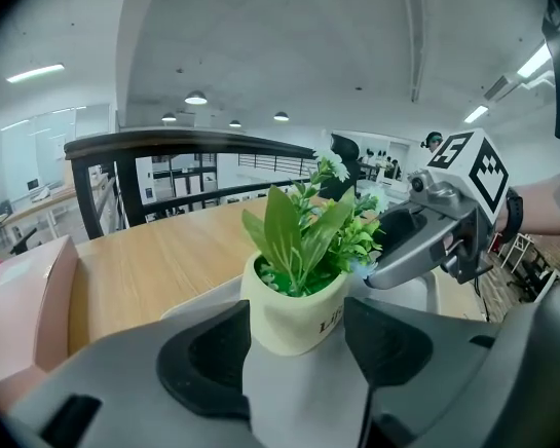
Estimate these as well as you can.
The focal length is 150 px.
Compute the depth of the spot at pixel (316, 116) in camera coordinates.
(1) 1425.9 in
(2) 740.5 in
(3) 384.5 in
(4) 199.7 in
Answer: 4
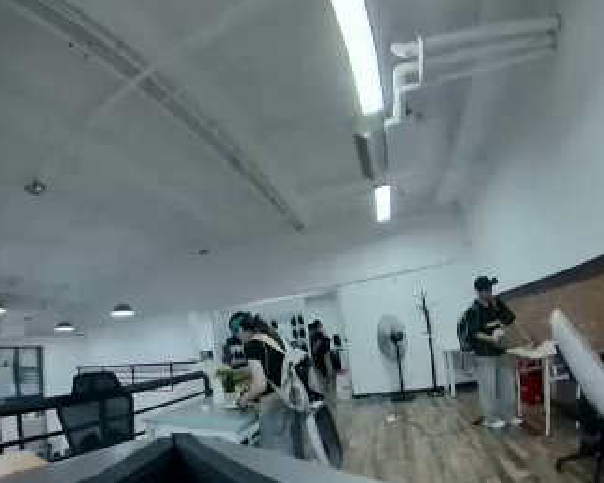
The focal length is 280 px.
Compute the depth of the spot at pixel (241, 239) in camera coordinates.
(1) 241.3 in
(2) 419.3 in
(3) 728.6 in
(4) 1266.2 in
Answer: 1
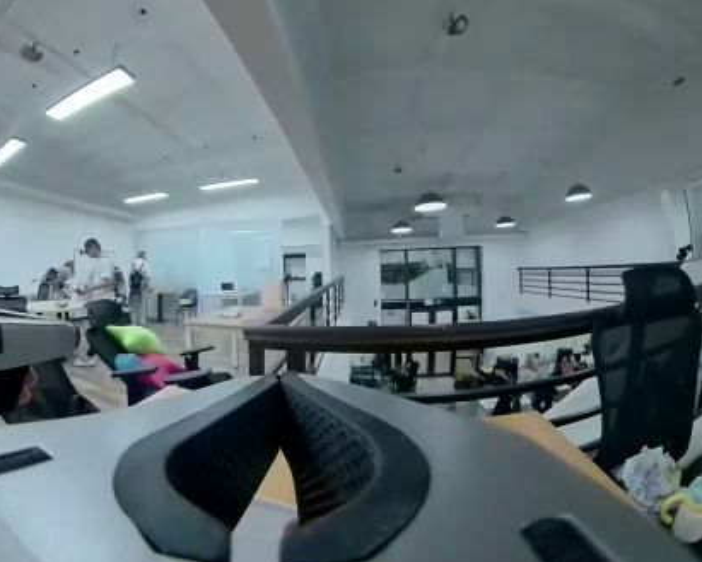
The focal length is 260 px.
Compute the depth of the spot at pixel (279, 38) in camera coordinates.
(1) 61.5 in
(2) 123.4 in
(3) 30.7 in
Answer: 3
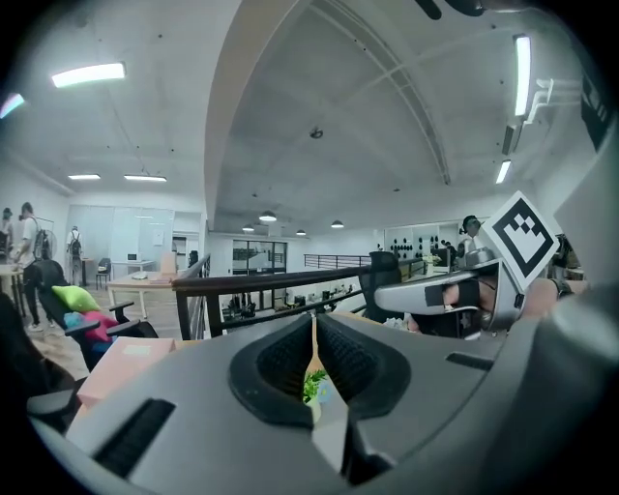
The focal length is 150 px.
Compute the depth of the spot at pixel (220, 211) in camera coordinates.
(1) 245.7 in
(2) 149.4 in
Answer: 1
